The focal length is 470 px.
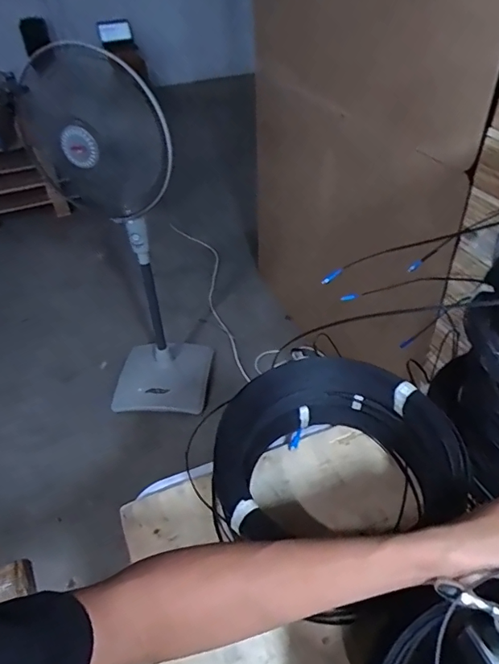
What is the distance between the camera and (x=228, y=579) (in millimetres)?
361

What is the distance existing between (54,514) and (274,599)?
1483mm

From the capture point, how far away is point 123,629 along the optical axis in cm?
34.6

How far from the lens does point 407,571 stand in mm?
355

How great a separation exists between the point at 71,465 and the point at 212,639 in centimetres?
152.3

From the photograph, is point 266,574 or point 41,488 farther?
point 41,488

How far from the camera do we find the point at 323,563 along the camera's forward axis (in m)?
0.361

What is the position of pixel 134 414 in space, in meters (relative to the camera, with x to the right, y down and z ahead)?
(-0.454, 0.327, 1.855)

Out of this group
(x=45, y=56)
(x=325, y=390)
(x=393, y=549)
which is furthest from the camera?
(x=45, y=56)

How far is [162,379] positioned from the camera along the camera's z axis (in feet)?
6.214

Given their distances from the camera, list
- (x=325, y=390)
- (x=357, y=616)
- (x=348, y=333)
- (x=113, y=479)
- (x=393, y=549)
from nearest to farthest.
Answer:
(x=393, y=549) → (x=357, y=616) → (x=325, y=390) → (x=348, y=333) → (x=113, y=479)

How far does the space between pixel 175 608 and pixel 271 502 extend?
1.188ft

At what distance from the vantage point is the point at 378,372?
0.696 metres

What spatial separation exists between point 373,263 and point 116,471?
1390 millimetres

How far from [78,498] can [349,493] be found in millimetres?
1250

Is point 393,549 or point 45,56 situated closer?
point 393,549

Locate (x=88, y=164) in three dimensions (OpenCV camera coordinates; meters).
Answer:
(-0.405, -0.423, 1.180)

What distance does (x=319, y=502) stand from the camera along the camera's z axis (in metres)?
0.702

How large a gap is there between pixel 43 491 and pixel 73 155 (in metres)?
1.165

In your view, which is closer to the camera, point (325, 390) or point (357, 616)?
point (357, 616)

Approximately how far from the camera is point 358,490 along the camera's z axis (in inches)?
27.70

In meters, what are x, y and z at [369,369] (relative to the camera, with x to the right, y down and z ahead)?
(0.178, 0.056, 0.699)

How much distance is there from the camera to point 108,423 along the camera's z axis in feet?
6.055
